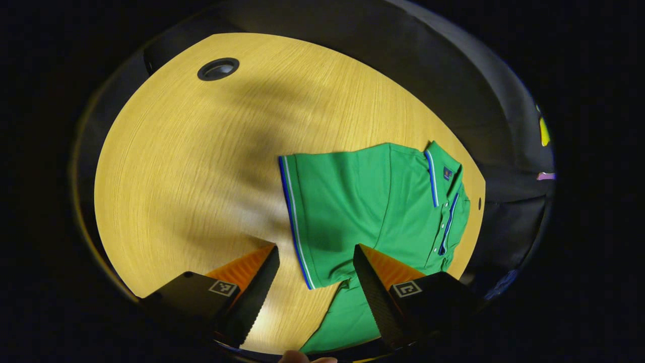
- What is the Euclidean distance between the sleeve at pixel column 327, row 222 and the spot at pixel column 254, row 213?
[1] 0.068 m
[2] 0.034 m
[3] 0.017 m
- [1]
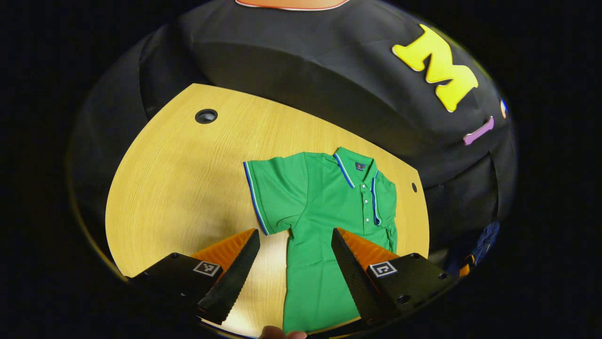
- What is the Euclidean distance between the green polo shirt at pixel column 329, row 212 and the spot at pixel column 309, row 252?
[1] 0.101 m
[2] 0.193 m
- [1]
